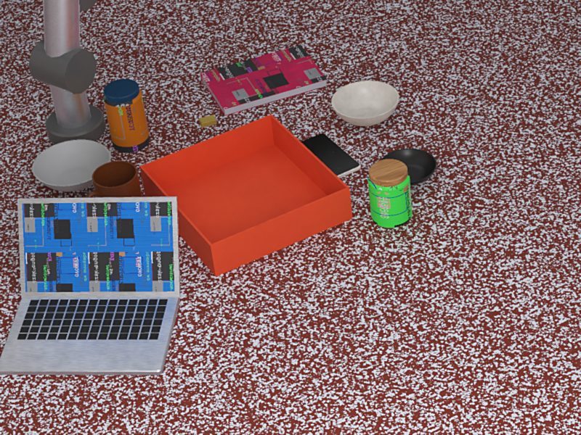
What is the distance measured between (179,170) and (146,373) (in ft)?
1.887

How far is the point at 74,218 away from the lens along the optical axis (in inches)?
124.99

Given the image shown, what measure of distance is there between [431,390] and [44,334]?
724mm

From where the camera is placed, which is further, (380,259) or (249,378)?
(380,259)

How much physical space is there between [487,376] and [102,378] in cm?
68.1

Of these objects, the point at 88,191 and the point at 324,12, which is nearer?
the point at 88,191

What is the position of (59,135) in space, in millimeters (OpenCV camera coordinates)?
(-487, -174, 3590)

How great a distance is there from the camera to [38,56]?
138.81 inches

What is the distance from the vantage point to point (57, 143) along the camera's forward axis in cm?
360.6

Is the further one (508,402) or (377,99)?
(377,99)

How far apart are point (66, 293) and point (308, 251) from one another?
1.523 feet

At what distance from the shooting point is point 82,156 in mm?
3548

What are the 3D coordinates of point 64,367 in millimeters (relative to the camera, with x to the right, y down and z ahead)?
(-402, 269, 3035)

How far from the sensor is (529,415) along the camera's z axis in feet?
9.321

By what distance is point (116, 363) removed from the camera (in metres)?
3.030

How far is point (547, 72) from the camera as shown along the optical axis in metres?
3.654

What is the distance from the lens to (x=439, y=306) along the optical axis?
3084 millimetres
